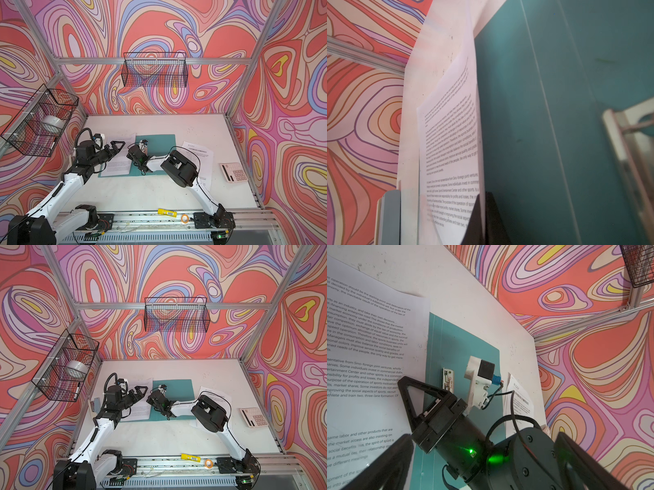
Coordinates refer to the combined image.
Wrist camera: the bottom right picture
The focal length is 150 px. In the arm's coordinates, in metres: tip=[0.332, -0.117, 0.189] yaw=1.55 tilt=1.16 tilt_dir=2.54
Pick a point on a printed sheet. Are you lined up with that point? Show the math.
Printed sheet: pixel (336, 365)
Spot straight below the gripper: (371, 436)
Error right in the picture ≈ -0.058 m
Error up in the picture ≈ 0.075 m
Picture right, in the arm's axes = (cos(yaw), sin(yaw)) = (cos(1.55), sin(1.55)) = (0.021, 1.000)
Picture up, in the arm's axes = (-sin(yaw), cos(yaw)) = (-1.000, 0.021)
Move = error right × picture right + error up × picture up = -0.058 × (0.021, 1.000) + 0.075 × (-1.000, 0.021) = (-0.076, -0.056) m
Target = tip + move = (0.332, -0.117) + (-0.076, -0.056) = (0.256, -0.173) m
Distance to move = √((-0.076)² + (-0.056)²) = 0.094 m
Lined up (within 0.02 m)? 0.094 ≥ 0.02, so no
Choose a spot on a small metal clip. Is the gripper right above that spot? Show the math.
Small metal clip: pixel (448, 379)
Spot straight below the gripper: (371, 436)
Error right in the picture ≈ 0.112 m
Error up in the picture ≈ 0.095 m
Picture right, in the arm's axes = (cos(yaw), sin(yaw)) = (cos(1.55), sin(1.55)) = (0.021, 1.000)
Picture up, in the arm's axes = (-sin(yaw), cos(yaw)) = (-1.000, 0.021)
Move = error right × picture right + error up × picture up = 0.112 × (0.021, 1.000) + 0.095 × (-1.000, 0.021) = (-0.093, 0.114) m
Target = tip + move = (0.332, -0.117) + (-0.093, 0.114) = (0.239, -0.003) m
Distance to move = √((-0.093)² + 0.114²) = 0.147 m
Lined up (within 0.02 m)? 0.147 ≥ 0.02, so no
